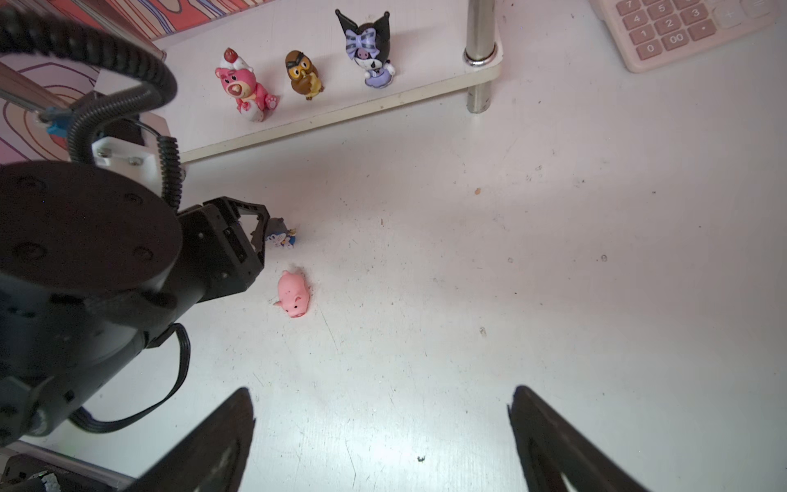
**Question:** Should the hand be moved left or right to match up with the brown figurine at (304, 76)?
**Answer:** Left.

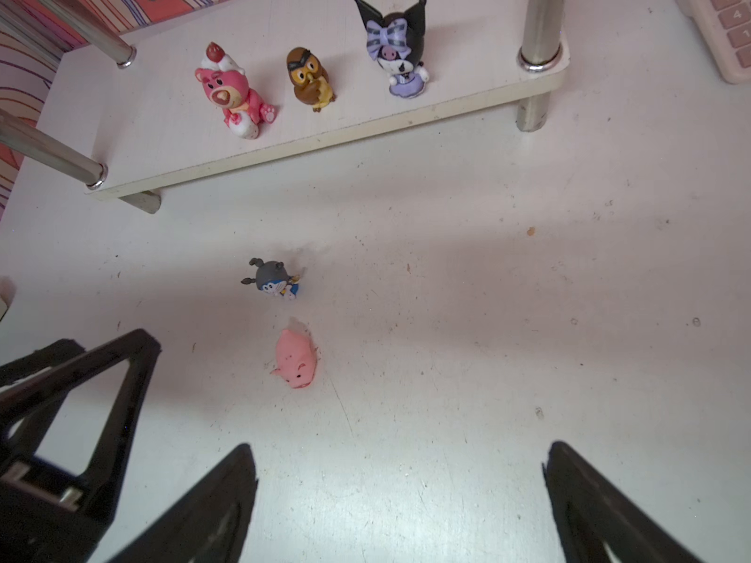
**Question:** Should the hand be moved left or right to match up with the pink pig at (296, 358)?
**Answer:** Left.

